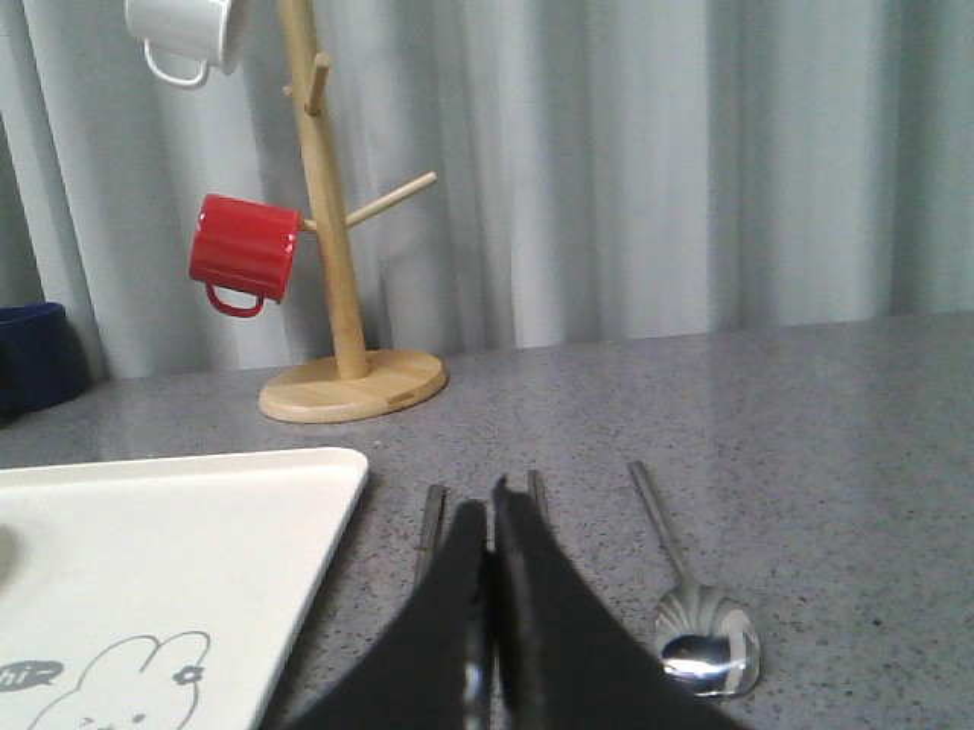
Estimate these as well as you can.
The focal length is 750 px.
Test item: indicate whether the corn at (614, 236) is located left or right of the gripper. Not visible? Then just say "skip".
skip
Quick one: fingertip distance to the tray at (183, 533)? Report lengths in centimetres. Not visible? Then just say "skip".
33.5 cm
